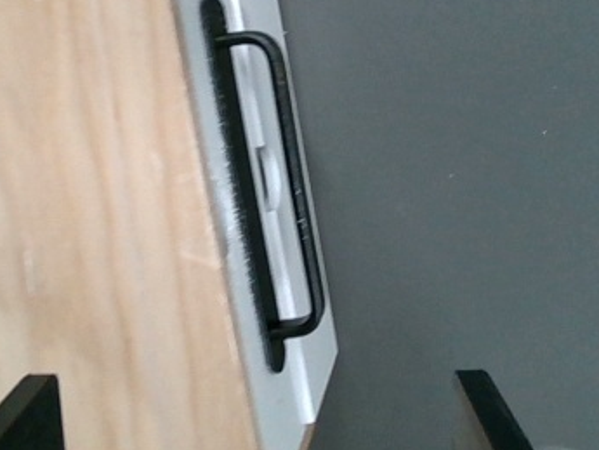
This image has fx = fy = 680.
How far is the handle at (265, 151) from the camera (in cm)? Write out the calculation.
True size ≈ 16.5 cm
Edges: (242, 31), (301, 336)
Size in the image = √((301 − 242)² + (336 − 31)²) = 311 px
Distance = focal length × true size / size in the image = 680 × 16.5 / 311 = 36.1 cm
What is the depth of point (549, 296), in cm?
49.8
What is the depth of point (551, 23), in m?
0.46
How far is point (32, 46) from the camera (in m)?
0.31
